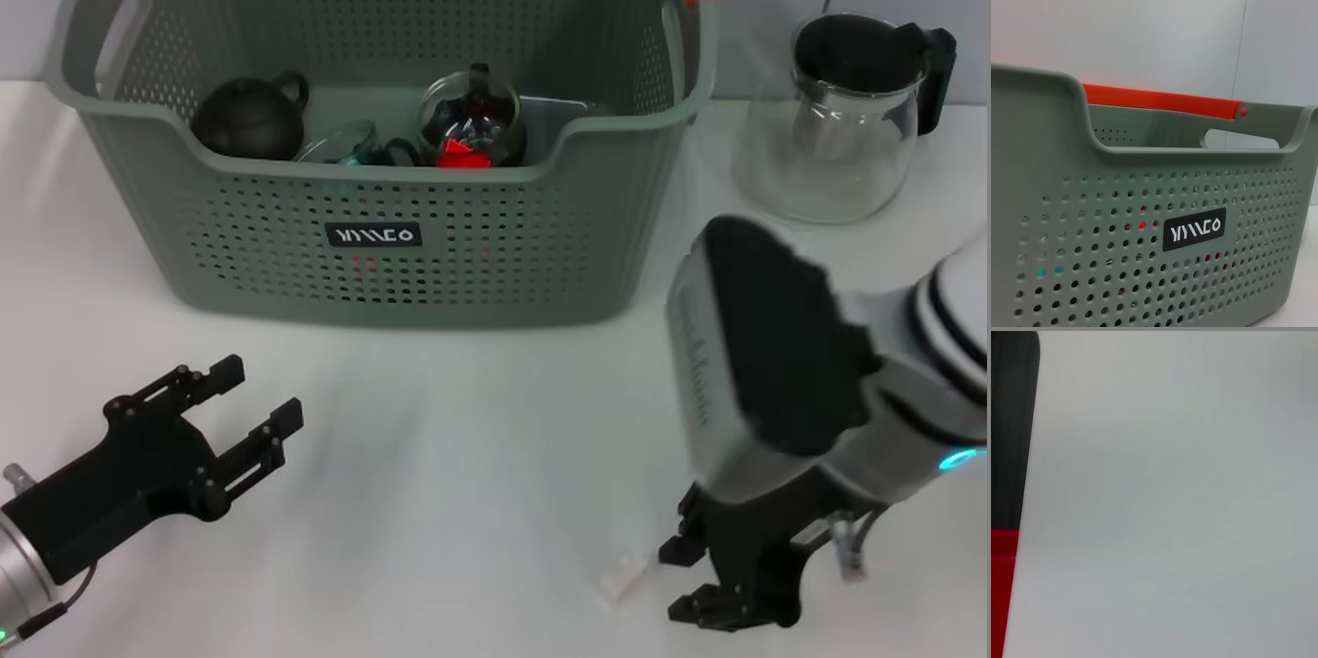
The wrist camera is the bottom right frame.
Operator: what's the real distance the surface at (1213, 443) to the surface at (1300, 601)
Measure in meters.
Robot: roughly 0.085 meters
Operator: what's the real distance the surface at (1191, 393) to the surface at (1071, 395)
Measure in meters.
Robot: roughly 0.060 meters
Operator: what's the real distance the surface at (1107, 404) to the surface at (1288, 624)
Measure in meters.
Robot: roughly 0.137 meters
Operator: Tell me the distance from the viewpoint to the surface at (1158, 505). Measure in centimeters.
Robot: I'd say 27.5 centimeters.
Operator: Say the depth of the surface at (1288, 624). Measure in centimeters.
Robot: Depth: 24.9 centimeters.
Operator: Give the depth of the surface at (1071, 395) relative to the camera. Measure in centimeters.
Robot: I'd say 30.2 centimeters.
